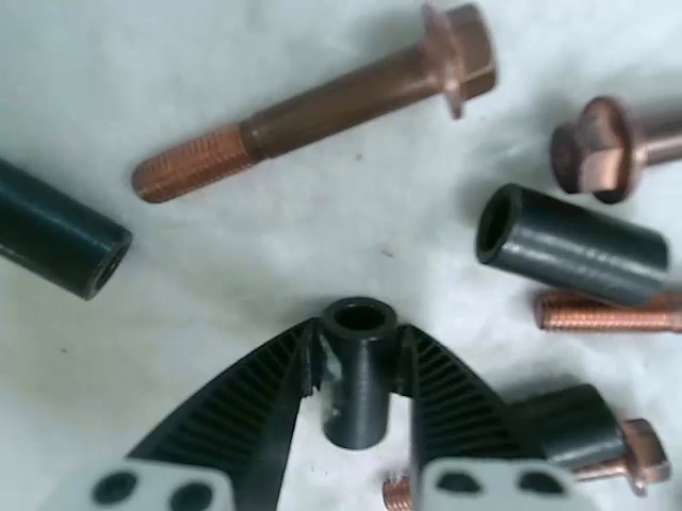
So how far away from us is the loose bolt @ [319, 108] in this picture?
approx. 8.4 centimeters

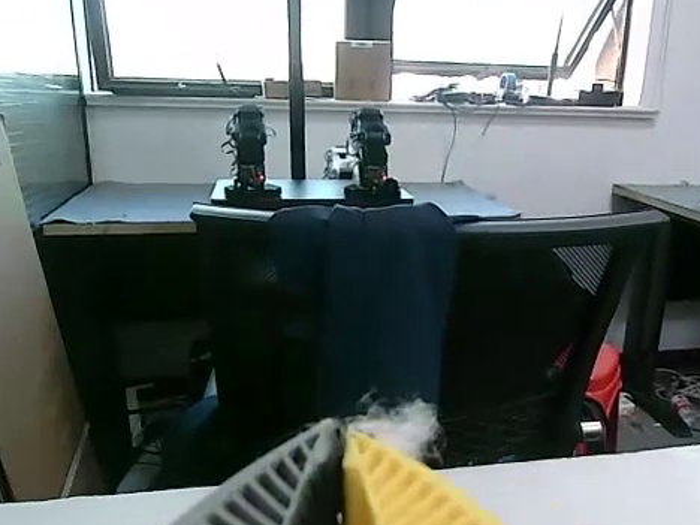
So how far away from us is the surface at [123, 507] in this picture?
approx. 49.0 centimeters

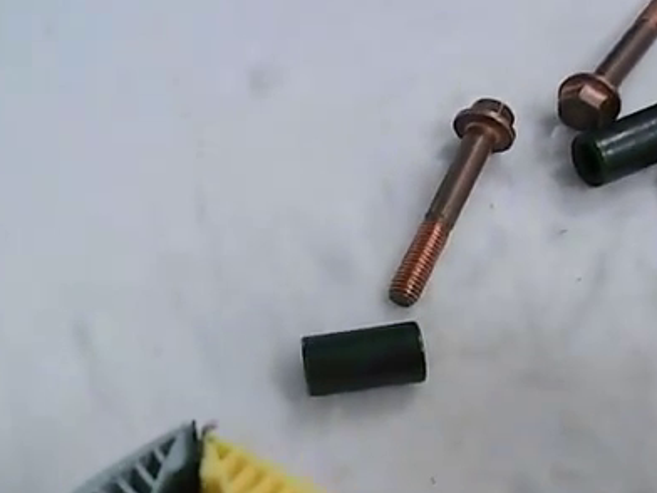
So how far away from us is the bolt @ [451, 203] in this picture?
approx. 23.9 centimeters

